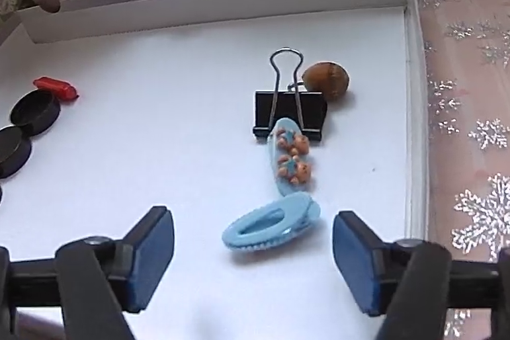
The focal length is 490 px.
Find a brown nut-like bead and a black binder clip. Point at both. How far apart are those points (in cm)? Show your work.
Brown nut-like bead: at (328, 79), depth ≈ 23.8 cm
Black binder clip: at (288, 114), depth ≈ 23.3 cm
Difference in the image plane ≈ 2.6 cm
Depth difference = 23.8 - 23.3 = 0.5 cm
Distance = sqrt(difference in the image plane^2 + depth difference^2) = sqrt(2.6^2 + 0.5^2) = 2.6 cm
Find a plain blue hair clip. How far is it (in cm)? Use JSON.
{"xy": [269, 221], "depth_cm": 19.4}
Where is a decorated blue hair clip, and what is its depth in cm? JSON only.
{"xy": [292, 157], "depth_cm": 21.3}
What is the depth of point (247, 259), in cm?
19.5
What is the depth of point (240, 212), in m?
0.21
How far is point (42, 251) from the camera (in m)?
0.22
